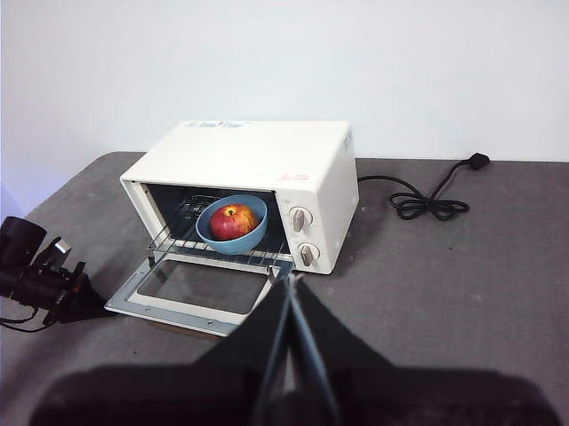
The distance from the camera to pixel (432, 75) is 31.3 inches.
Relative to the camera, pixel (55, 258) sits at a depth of 25.8 inches.
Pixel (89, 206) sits 39.7 inches from the camera.
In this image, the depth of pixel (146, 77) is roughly 39.2 inches.
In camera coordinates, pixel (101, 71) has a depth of 40.3 inches.
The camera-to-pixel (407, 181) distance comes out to 34.4 inches.
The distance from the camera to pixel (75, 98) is 43.6 inches.
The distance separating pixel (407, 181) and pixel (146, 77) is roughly 26.7 inches.
